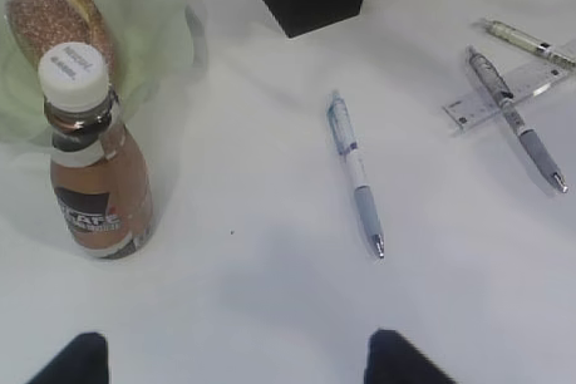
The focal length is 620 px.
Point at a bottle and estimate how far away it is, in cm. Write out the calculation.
Position in the image: (101, 177)
Edge pixels: (51, 164), (131, 136)
Size in the image = sqrt((131 - 51)**2 + (164 - 136)**2) = 85 px
Actual size ~ 4.6 cm
Distance from the camera = focal length * actual size / size in the image = 620 * 4.6 / 85 = 33.6 cm
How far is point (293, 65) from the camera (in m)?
0.52
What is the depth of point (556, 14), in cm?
56.0
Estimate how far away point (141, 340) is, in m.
0.40
